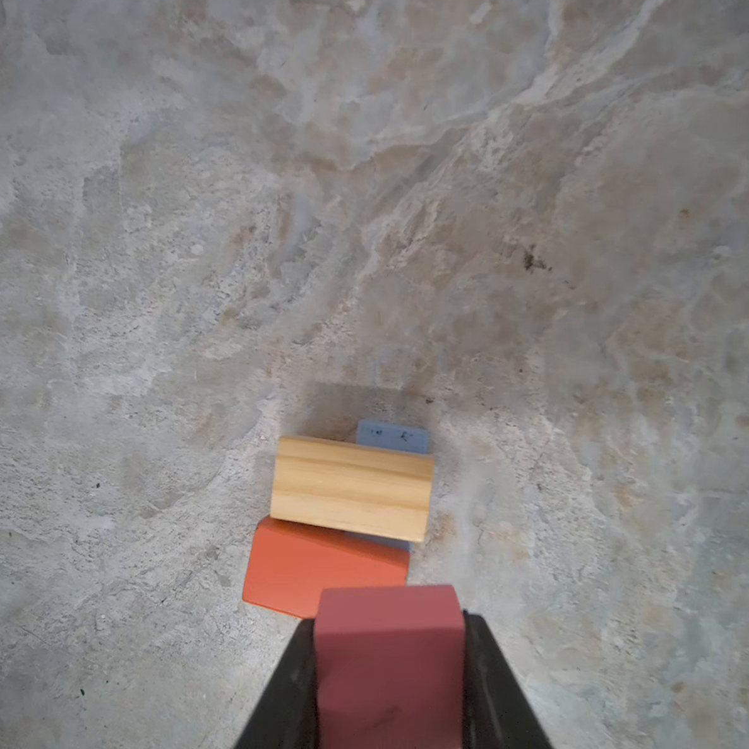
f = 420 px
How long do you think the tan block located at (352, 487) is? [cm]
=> about 5.9cm
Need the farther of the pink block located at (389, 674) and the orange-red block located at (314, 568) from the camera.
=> the orange-red block
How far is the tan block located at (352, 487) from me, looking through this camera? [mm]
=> about 159mm
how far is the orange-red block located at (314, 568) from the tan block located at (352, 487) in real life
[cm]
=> about 3.1cm
